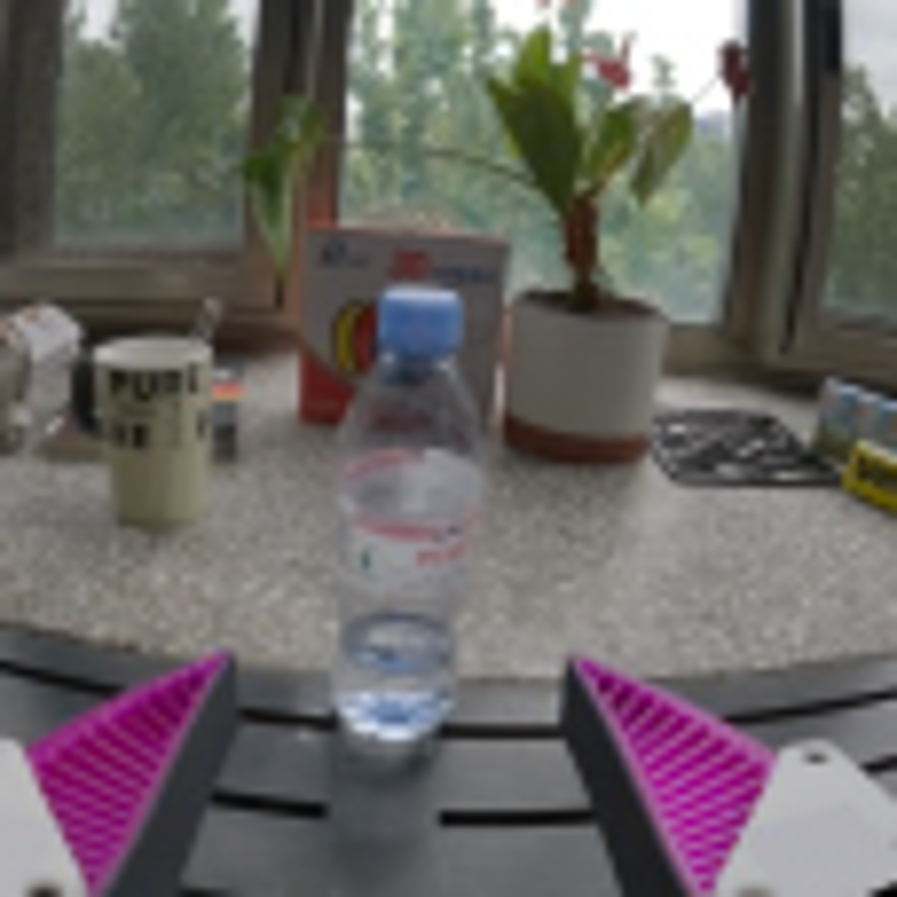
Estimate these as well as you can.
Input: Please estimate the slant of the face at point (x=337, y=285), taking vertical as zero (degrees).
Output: 0 deg
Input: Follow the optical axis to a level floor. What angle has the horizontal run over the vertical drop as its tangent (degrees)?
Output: 68 deg
